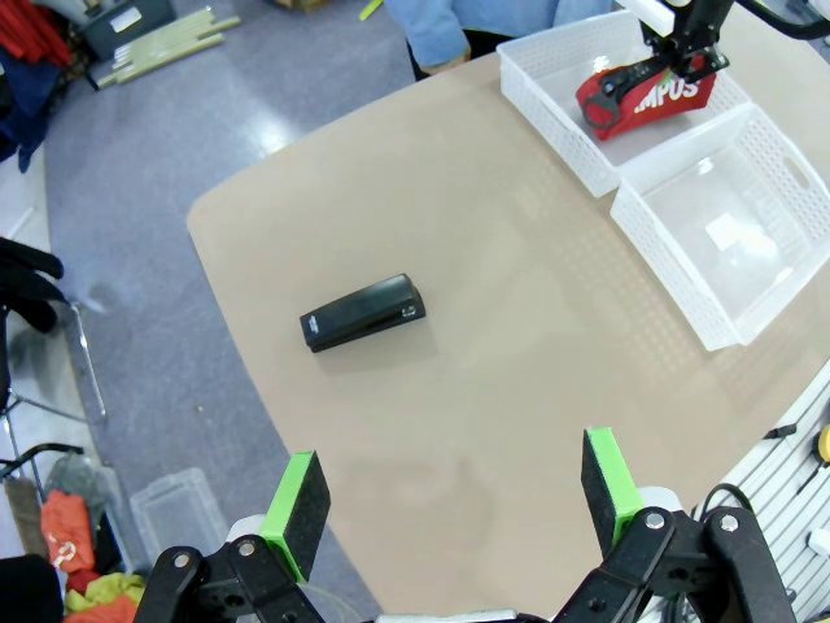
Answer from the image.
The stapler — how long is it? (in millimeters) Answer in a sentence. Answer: That's around 115 mm.
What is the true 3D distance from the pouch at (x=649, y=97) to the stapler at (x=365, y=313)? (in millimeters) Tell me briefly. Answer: ~417 mm
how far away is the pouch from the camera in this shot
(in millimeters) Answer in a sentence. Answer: I'd estimate 472 mm.
